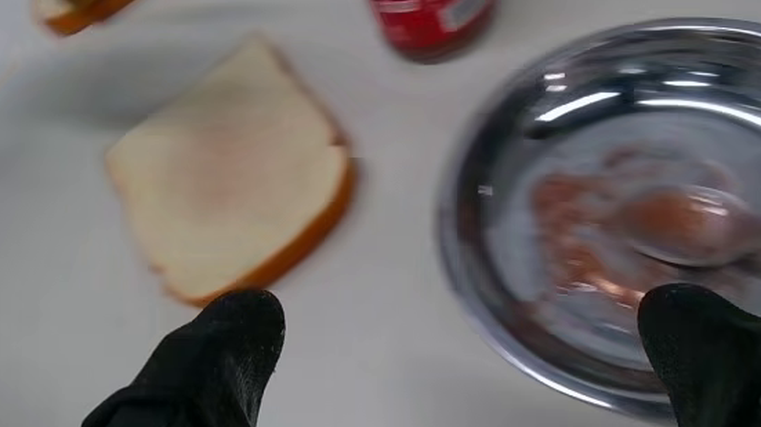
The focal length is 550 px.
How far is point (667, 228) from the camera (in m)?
0.181
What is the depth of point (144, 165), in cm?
26.6
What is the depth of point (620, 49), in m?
0.203
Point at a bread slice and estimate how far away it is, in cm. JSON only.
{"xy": [234, 178], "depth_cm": 24.3}
